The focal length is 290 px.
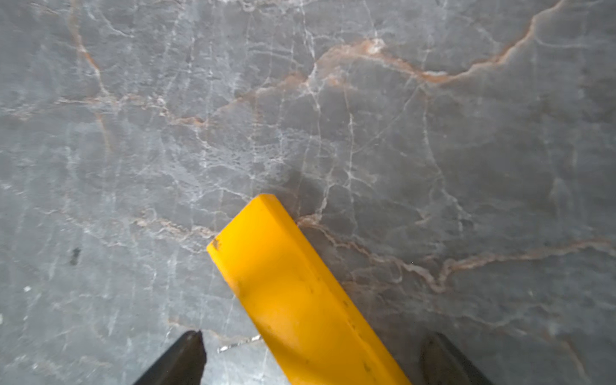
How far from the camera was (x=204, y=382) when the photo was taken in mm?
83

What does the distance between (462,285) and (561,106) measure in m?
0.062

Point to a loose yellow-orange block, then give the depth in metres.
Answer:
(312, 325), 0.088 metres

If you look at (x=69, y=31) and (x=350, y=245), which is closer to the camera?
(x=350, y=245)

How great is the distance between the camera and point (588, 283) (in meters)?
0.083

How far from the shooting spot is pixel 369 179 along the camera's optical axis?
104mm

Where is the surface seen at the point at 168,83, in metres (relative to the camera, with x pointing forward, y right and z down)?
(0.135, -0.065, -0.048)

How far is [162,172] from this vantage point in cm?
13.3

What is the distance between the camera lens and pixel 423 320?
0.312ft

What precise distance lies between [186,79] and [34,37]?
0.112 m

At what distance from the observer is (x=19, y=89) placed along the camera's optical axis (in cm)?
16.7

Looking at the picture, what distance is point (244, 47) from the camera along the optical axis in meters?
0.124

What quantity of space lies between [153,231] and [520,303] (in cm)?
14.4

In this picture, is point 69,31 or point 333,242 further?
point 69,31

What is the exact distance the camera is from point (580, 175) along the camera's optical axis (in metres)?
0.085

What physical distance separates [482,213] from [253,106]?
94 mm

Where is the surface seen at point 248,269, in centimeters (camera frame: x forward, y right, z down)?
(9.7, -1.9, 2.4)
